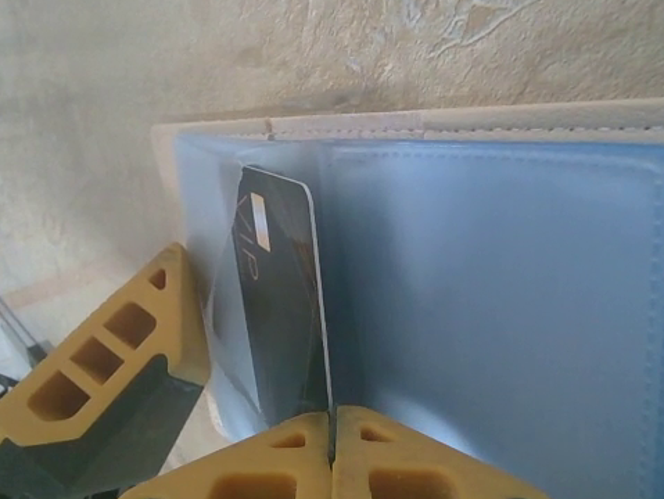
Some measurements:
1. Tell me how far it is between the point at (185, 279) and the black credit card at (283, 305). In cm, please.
4.6 cm
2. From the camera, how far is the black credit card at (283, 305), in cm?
11.6 cm
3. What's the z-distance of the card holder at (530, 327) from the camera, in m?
0.083 m
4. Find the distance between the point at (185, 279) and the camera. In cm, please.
15.0 cm
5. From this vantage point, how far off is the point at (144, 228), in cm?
20.2 cm
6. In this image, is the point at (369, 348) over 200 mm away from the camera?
no
